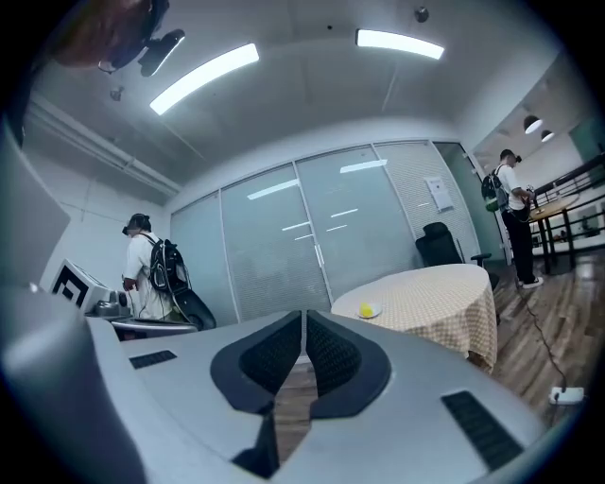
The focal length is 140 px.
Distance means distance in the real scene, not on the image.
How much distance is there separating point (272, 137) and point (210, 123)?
107.8cm

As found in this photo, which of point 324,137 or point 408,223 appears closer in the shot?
point 408,223

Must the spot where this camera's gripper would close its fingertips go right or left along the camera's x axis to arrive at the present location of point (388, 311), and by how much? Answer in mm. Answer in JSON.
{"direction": "right", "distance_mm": 396}

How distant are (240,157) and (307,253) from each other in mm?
1683

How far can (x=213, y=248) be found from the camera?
1642 millimetres

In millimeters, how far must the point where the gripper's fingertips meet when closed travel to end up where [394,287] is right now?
1010

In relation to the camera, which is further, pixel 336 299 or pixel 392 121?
pixel 392 121

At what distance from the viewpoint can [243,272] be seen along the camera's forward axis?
5.082ft

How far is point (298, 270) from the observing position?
1481 millimetres

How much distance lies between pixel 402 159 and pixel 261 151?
1.917 metres

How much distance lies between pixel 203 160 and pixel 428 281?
10.325ft

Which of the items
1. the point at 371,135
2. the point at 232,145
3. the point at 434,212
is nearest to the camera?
the point at 434,212

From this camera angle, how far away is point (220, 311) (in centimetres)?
150.6

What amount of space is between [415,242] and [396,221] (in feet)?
1.001

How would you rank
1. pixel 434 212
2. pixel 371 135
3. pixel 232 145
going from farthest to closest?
pixel 232 145 > pixel 371 135 > pixel 434 212

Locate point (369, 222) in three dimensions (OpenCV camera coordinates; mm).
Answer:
(704, -201, 1459)

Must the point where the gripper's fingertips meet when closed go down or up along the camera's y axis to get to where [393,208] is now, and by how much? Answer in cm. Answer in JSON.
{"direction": "up", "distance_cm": 42.4}

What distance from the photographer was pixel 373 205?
1.480 m

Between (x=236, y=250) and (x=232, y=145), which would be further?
(x=232, y=145)

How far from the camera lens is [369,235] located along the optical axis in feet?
4.723

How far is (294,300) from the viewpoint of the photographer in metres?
1.439

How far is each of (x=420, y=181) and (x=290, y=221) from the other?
5.597 feet

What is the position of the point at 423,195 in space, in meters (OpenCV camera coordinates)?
(1.474, -0.566, 1.410)

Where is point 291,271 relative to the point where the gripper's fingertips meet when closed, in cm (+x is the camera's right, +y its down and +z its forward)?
(-12.2, 27.0, 138.1)

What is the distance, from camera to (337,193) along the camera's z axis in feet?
5.096

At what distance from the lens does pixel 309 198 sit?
1.586 meters

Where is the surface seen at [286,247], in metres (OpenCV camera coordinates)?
(-0.183, 0.065, 1.533)
